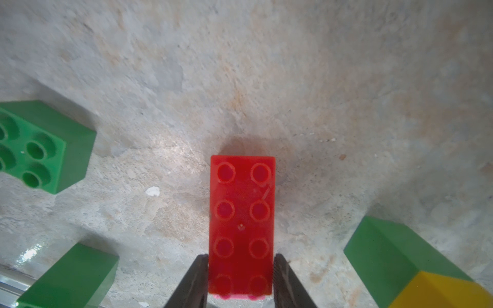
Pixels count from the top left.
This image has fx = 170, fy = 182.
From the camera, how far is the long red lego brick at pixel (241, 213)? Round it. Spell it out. Eight centimetres.
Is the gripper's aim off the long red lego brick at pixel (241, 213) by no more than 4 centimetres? Yes.
